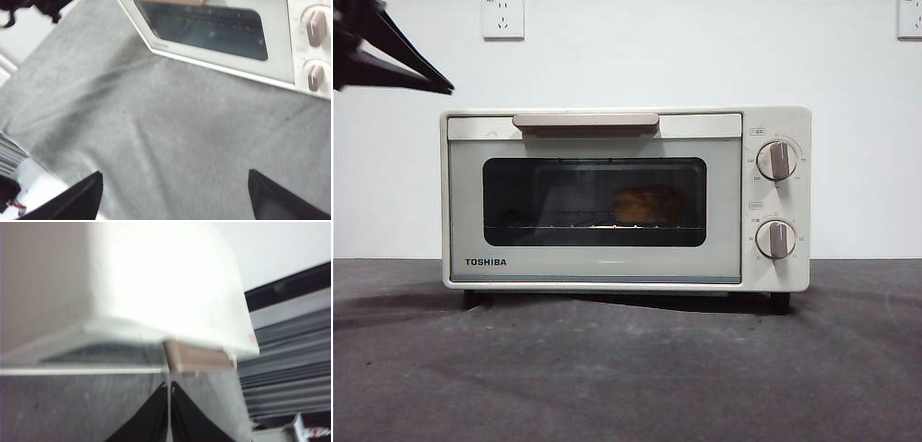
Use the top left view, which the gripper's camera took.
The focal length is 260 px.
Input: Test item: indicate whether the oven near (278, 47) is located left or right of the gripper.
A. left
B. right
Output: B
Input: Estimate the distance from the camera to the oven near (278, 47).
A. 5.9 inches
B. 12.6 inches
Output: B
Input: Using the camera on my hand, how far up or down is the oven near (278, 47) from where I point?
A. down by 1.4 inches
B. up by 1.4 inches
Output: B
